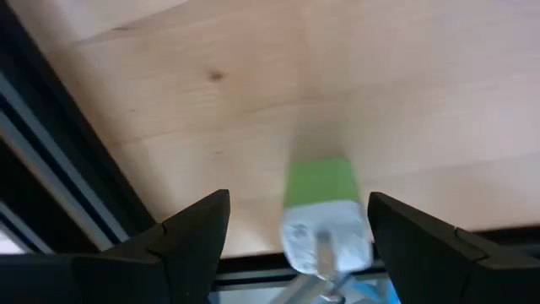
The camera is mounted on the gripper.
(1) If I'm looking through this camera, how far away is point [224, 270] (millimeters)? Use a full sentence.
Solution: Relative to the camera, point [224, 270] sits at a depth of 173 mm.
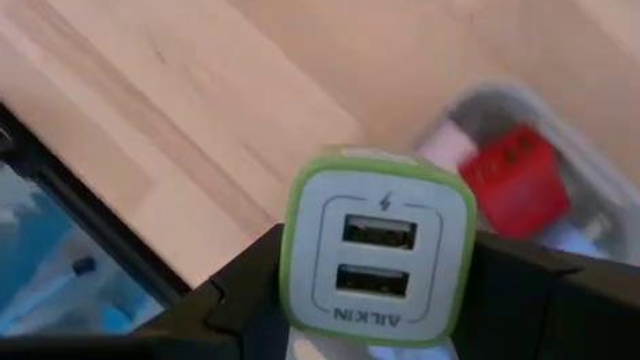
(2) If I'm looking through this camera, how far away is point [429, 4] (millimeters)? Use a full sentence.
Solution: Relative to the camera, point [429, 4] sits at a depth of 273 mm.
